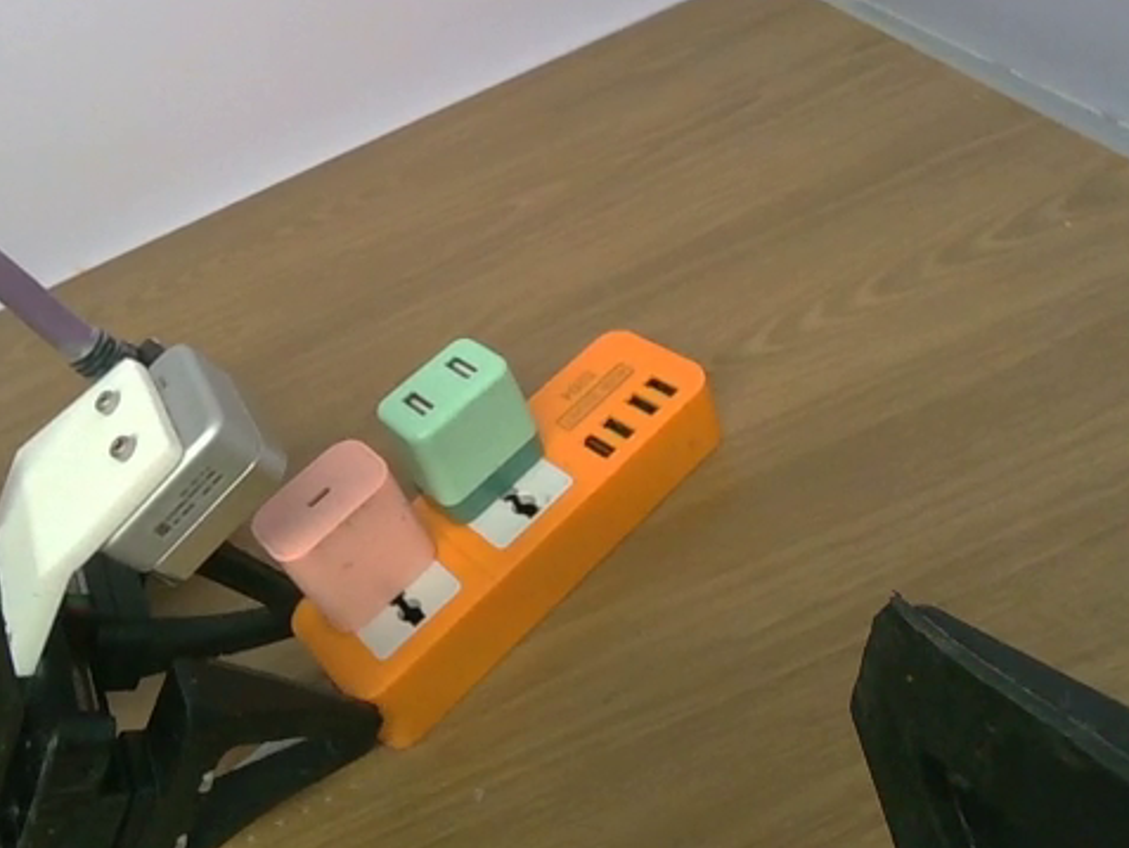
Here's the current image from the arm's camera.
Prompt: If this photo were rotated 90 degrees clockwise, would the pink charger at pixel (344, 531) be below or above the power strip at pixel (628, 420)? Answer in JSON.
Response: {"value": "above"}

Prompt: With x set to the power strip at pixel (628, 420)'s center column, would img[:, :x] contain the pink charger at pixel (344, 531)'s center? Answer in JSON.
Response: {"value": "yes"}

